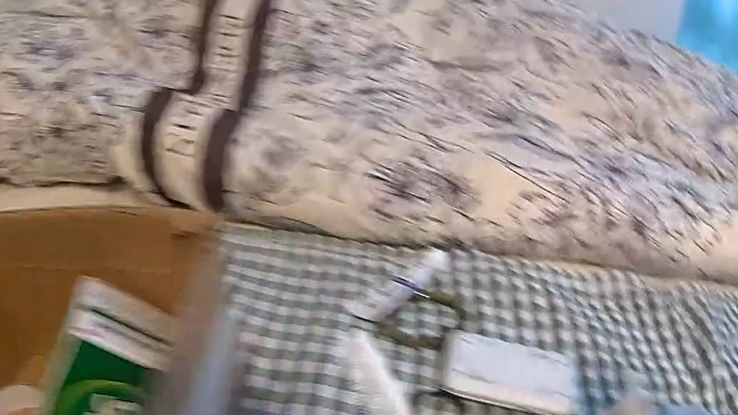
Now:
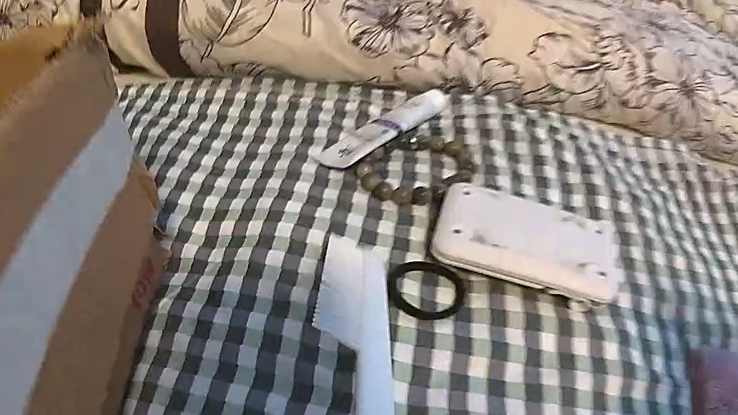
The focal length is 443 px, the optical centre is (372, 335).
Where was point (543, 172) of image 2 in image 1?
[520, 314]
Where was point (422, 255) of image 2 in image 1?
[433, 388]
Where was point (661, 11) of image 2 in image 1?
[620, 152]
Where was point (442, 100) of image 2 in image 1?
[442, 258]
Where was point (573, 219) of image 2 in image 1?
[542, 355]
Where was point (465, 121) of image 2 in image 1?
[460, 275]
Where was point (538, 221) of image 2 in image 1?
[516, 359]
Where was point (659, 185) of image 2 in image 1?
[613, 313]
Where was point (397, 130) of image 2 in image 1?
[410, 287]
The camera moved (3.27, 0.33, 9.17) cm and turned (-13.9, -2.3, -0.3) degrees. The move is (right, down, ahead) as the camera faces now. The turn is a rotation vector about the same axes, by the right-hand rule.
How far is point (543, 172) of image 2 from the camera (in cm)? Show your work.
Match in image 1: (520, 314)
Lens distortion: too large to triangulate
Estimated depth ≈ 27.9 cm
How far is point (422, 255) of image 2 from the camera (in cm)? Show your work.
Match in image 1: (433, 388)
Lens distortion: small
Corrected for the turn = (433, 388) rotated by (13.9, 2.3, 0.3) degrees = (451, 280)
Shift in x = 451 - 422 = 29 px
Pixels from centre = 451 - 372 = 79 px
Depth = (focal length · move right - pixels from centre · move ahead) / shift = (443 · 3.27 - 79 · 9.17) / 29 = (1448.61 - 724.43) / 29 = 724.18 / 29 = 25.0 cm
